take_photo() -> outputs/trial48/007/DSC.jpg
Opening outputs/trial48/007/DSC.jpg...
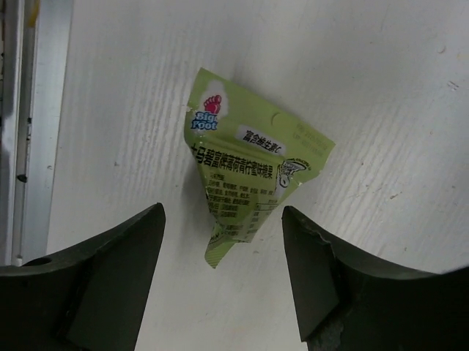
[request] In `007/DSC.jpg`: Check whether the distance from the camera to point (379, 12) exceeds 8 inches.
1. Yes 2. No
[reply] 2
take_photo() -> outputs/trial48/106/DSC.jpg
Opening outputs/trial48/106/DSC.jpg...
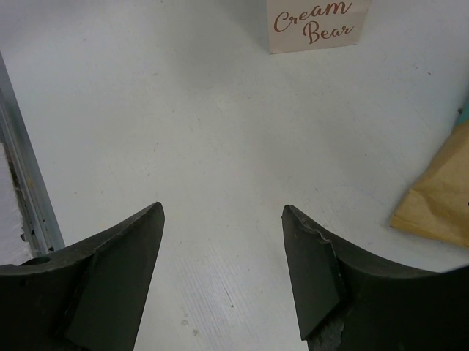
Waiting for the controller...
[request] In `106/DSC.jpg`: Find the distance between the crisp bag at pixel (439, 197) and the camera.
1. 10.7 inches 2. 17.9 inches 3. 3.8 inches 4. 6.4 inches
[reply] 1
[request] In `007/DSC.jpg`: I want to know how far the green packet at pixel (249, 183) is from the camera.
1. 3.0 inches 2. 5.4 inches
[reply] 2
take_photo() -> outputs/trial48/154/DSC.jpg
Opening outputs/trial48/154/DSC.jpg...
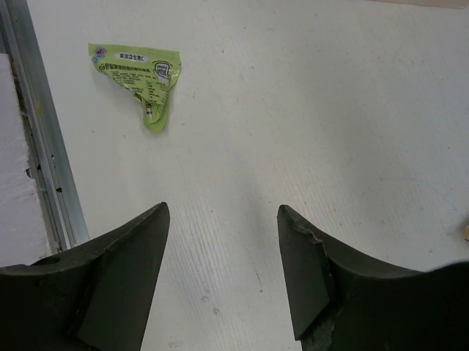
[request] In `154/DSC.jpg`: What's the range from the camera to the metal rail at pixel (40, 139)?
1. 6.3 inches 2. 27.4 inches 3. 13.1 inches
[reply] 3
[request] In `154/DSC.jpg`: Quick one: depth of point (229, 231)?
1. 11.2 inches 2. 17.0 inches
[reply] 1
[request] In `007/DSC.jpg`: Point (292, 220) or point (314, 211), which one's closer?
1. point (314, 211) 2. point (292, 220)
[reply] 2
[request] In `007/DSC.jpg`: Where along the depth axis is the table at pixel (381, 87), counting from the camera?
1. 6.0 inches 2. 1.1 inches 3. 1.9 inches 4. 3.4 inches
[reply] 1
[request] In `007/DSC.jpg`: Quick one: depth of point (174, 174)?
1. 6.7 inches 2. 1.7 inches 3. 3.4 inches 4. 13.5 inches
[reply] 1
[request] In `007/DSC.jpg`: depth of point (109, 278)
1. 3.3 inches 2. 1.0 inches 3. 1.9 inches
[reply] 1
